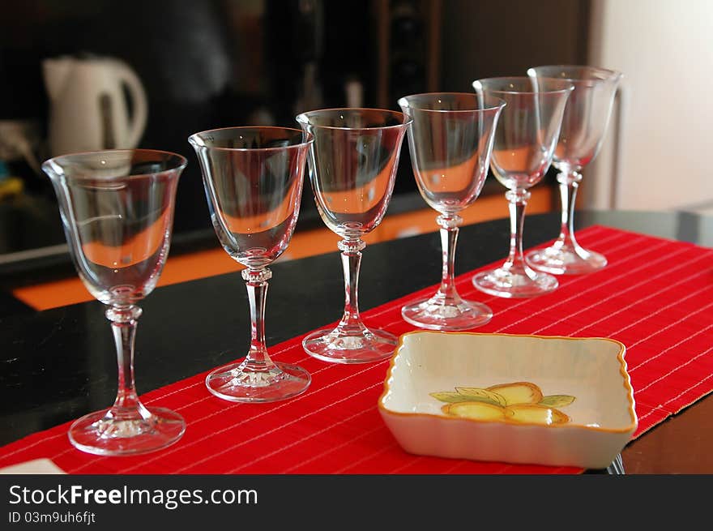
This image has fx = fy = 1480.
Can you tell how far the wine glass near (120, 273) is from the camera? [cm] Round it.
It's about 81 centimetres away.
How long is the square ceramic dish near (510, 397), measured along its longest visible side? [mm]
Around 146 millimetres, longest side.
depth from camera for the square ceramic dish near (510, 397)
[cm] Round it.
I'd estimate 87 centimetres.
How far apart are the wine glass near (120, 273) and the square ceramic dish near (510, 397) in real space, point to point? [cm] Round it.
Roughly 24 centimetres.
